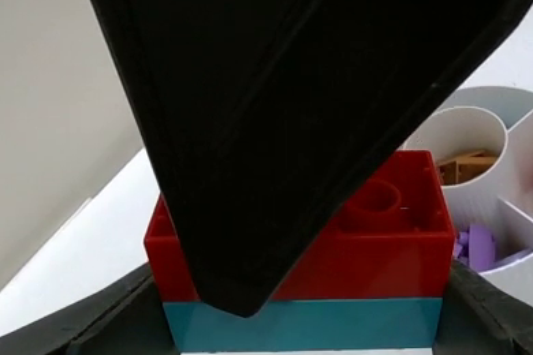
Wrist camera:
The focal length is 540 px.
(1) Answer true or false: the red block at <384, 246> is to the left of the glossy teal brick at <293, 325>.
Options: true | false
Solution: false
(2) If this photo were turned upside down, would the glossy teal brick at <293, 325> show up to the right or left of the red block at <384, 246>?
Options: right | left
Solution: right
